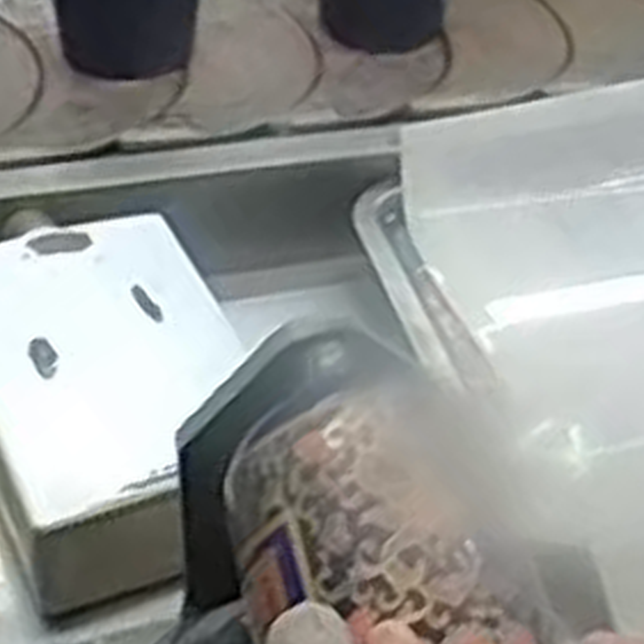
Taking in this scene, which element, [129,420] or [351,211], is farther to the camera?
[351,211]

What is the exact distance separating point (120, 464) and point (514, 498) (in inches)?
5.87

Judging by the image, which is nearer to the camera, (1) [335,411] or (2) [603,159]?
(1) [335,411]

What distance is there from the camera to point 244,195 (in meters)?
0.714

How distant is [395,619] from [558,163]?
40.0 cm

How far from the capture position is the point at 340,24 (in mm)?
834

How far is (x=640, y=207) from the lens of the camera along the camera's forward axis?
0.740 meters

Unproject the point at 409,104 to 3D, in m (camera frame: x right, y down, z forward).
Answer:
(0.047, -0.118, 0.787)

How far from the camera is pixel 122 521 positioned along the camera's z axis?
55.3cm

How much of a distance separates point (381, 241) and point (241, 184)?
0.245 ft

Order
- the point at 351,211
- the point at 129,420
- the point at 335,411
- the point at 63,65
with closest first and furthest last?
the point at 335,411 < the point at 129,420 < the point at 351,211 < the point at 63,65

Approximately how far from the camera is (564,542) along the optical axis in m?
0.550

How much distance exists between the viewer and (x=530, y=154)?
0.749m

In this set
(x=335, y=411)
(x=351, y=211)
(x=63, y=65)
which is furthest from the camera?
(x=63, y=65)

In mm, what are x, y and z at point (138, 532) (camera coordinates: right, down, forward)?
(-66, 76, 554)

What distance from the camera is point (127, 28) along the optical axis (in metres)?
0.795

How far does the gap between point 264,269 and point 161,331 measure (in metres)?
0.107

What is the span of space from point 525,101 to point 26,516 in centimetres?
35.0

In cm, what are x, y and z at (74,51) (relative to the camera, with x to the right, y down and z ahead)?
(-13.5, -14.8, 80.7)

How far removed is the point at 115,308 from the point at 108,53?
0.742 ft

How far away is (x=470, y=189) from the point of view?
0.736 m

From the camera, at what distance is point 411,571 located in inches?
16.07
